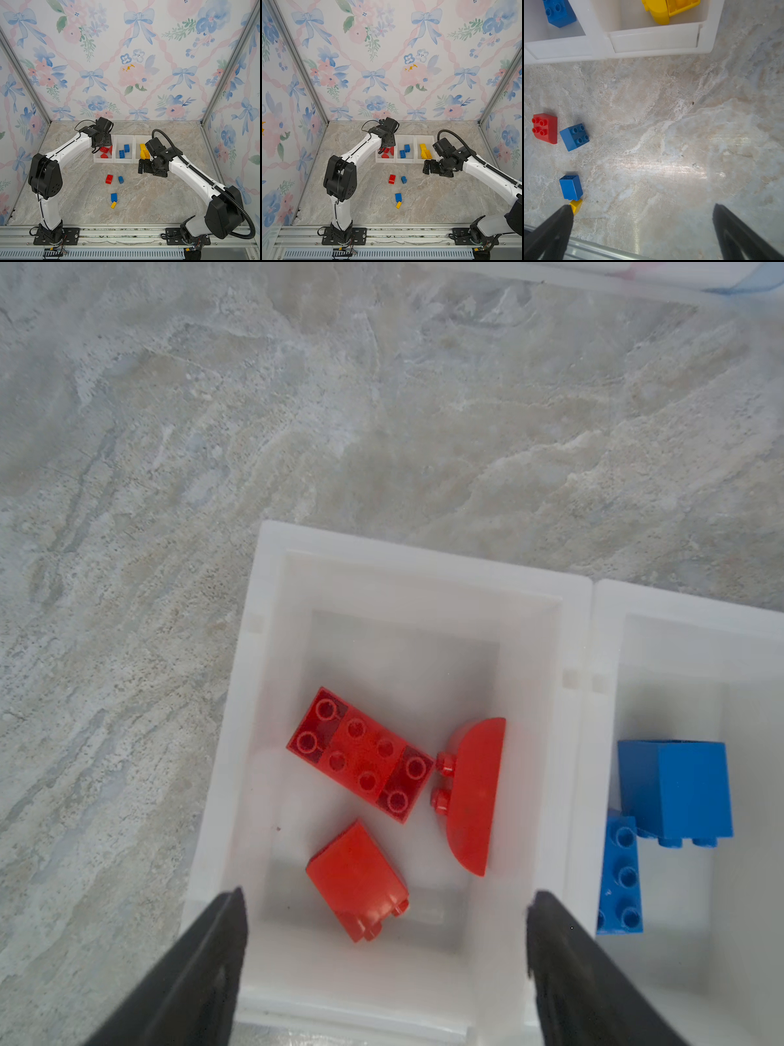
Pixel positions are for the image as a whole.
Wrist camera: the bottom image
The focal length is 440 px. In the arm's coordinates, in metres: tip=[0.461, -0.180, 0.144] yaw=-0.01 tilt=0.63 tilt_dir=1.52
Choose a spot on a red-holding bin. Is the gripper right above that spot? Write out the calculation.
Red-holding bin: at (405, 554)
Where the gripper would land: (374, 818)
Error right in the image ≈ 0.011 m
Error up in the image ≈ 0.096 m
Image right, in the arm's axes = (cos(yaw), sin(yaw)) = (cos(-0.01), sin(-0.01)) = (1.000, -0.010)
Image up, in the arm's axes = (-sin(yaw), cos(yaw)) = (0.010, 1.000)
Move = error right × image right + error up × image up = 0.011 × (1.000, -0.010) + 0.096 × (0.010, 1.000) = (0.012, 0.096) m
New position = tip + move = (0.461, -0.180) + (0.012, 0.096) = (0.473, -0.084) m
Distance to move = √(0.012² + 0.096²) = 0.097 m
Lined up (within 0.02 m)? 0.097 ≥ 0.02, so no
